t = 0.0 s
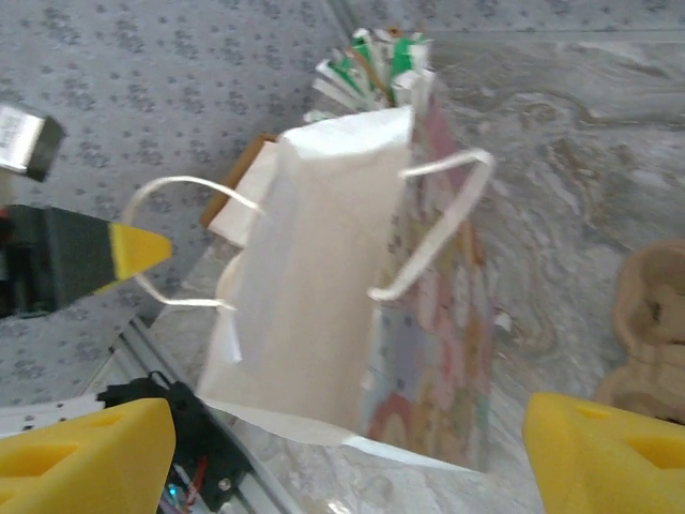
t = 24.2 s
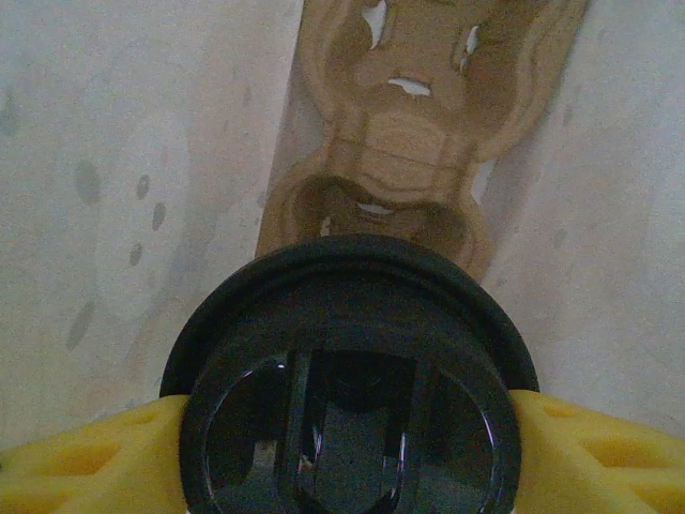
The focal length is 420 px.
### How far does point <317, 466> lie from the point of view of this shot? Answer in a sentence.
The estimated depth of point <317, 466> from the camera is 8.3 centimetres.

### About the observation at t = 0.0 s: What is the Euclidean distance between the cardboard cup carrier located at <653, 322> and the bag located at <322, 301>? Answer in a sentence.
As the crow flies, the cardboard cup carrier located at <653, 322> to the bag located at <322, 301> is 28.3 centimetres.

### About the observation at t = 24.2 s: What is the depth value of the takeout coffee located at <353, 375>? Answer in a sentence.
In camera coordinates, the takeout coffee located at <353, 375> has a depth of 7.9 centimetres.

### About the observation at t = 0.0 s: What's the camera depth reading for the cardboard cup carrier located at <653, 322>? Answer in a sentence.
From the lens, the cardboard cup carrier located at <653, 322> is about 35.2 centimetres away.

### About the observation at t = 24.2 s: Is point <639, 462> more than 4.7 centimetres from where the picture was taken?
yes

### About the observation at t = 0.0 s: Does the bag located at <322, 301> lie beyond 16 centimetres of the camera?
yes

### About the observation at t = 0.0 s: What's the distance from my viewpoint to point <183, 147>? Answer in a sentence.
By my estimate, point <183, 147> is 73.7 centimetres from the camera.

